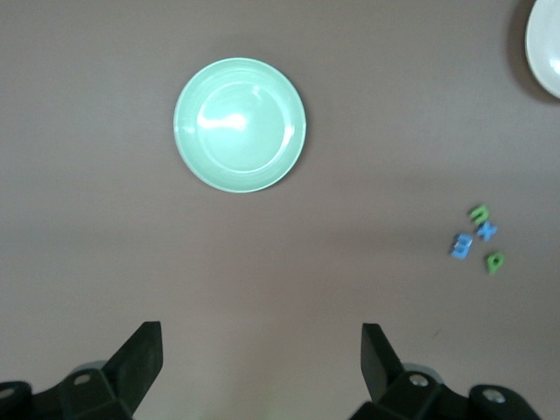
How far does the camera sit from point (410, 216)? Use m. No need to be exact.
0.56

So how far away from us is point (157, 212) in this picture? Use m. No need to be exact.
0.57

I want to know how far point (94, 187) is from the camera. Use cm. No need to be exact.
57

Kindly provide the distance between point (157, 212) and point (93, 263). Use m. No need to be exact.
0.15

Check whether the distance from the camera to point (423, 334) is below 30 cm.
No.

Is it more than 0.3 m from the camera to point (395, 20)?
Yes.

